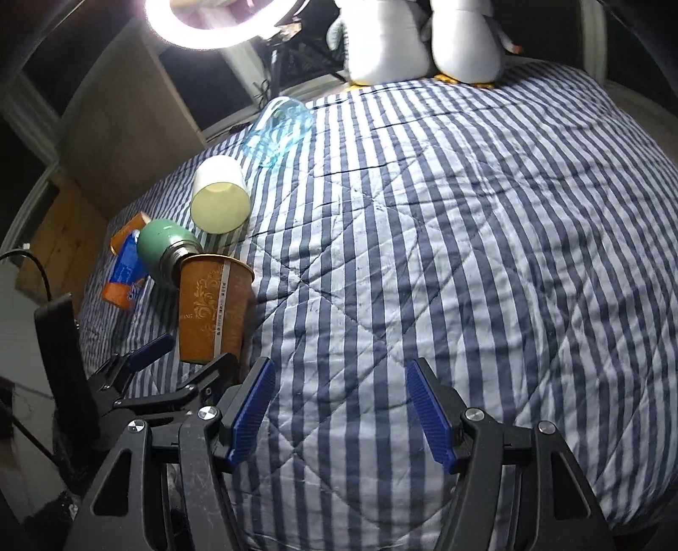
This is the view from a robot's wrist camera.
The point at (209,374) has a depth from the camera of 15.8 cm.
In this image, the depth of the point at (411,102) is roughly 30.7 cm.
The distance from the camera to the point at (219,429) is 7.0 cm.
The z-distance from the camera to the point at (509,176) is 20.1 cm.
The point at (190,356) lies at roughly 18.2 cm from the camera.
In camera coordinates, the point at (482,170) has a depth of 21.6 cm.
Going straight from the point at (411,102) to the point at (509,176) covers 21.0 cm.
